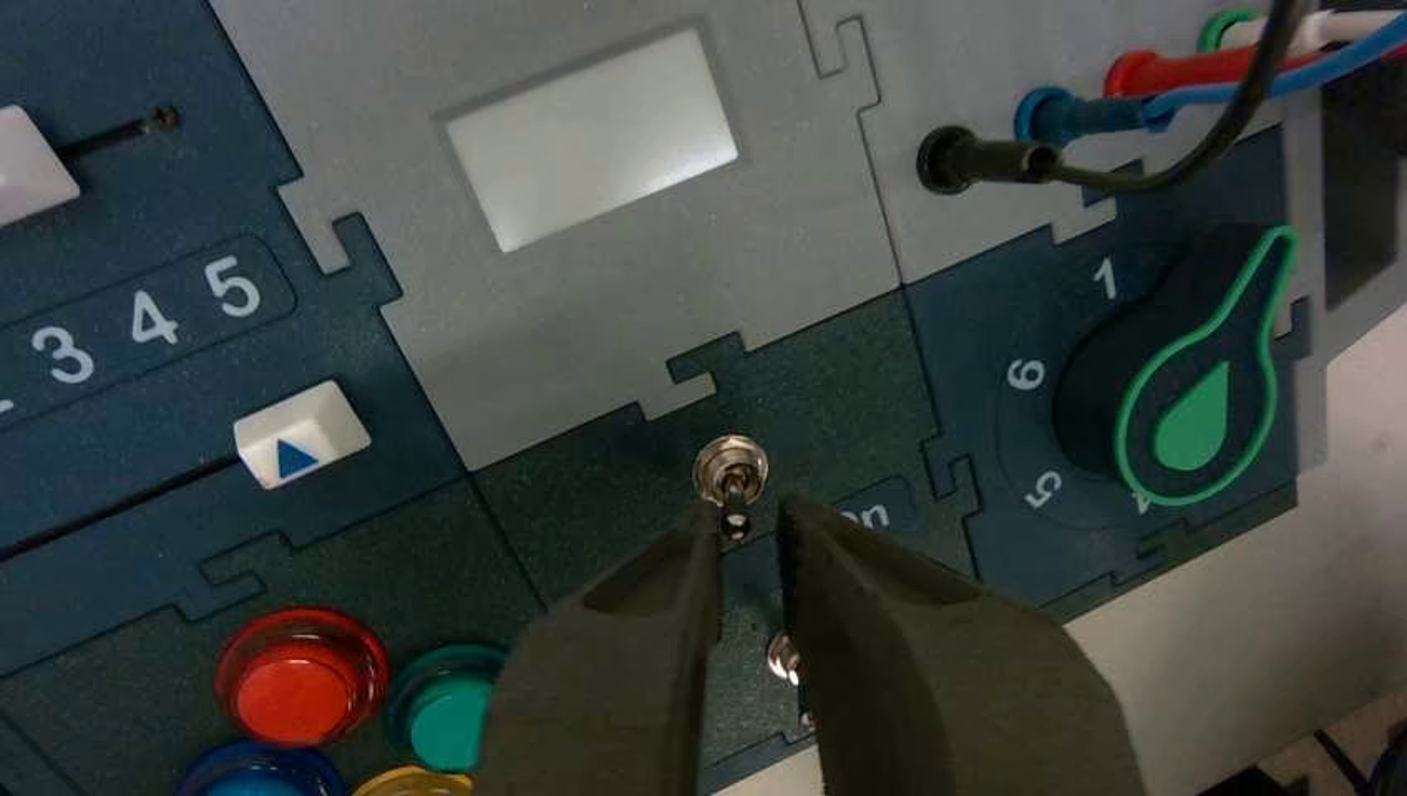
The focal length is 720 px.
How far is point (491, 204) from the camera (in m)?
0.131
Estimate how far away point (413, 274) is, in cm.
13.2
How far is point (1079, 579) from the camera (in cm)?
19.2
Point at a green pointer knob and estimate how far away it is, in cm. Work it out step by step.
Position in the image: (1170, 382)
Opposite edges: (1154, 502), (1184, 255)
Size in pixels = sqrt((1184 - 1154)^2 + (502 - 255)^2) = 249 px
True size ≈ 5.7 cm
Depth = focal length * true size / size in pixels = 720 * 5.7 / 249 = 16.5 cm
